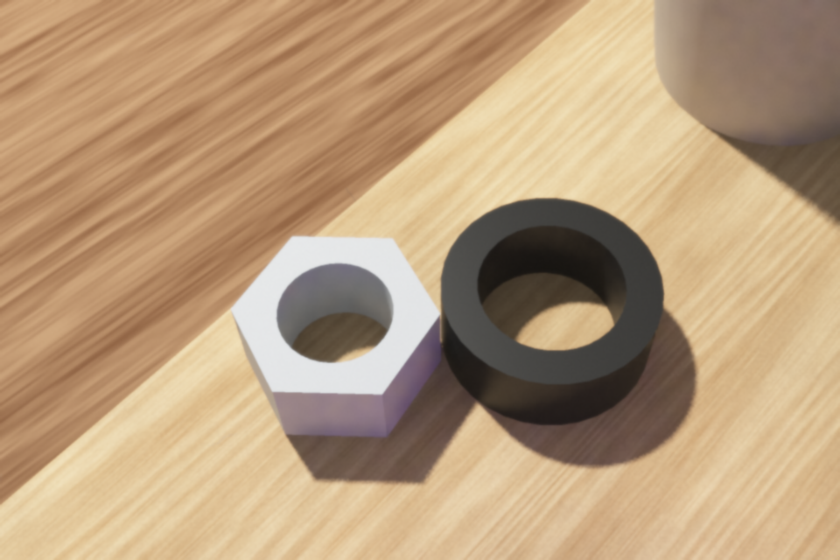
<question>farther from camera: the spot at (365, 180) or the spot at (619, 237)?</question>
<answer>The spot at (365, 180)</answer>
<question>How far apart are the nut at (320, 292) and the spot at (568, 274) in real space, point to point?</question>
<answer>Approx. 0.059m</answer>
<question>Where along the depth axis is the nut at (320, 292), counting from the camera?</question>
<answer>Approx. 0.241m</answer>
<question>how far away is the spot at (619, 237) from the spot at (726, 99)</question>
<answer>Approx. 0.055m</answer>
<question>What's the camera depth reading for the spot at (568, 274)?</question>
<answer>Approx. 0.252m</answer>
